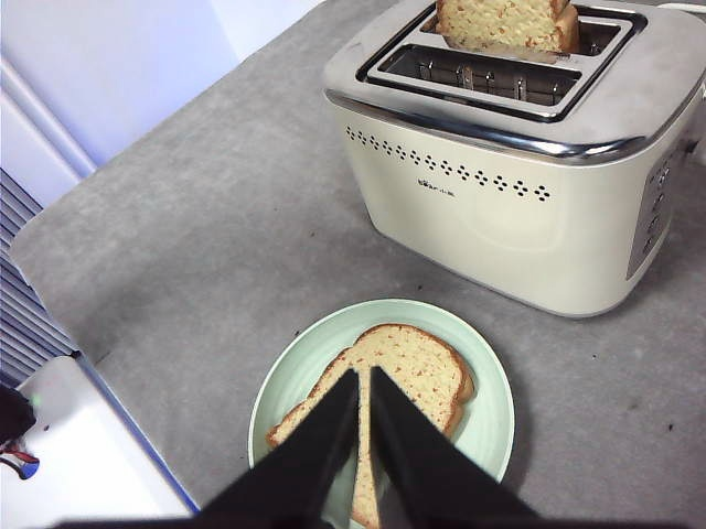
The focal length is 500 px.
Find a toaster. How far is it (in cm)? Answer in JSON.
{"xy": [523, 170], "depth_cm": 29.2}
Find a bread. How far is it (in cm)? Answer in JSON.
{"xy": [471, 24], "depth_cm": 36.9}
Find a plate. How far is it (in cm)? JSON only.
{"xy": [487, 429], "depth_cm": 35.9}
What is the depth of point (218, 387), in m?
0.451
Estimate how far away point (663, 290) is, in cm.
39.5
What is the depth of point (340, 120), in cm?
38.4
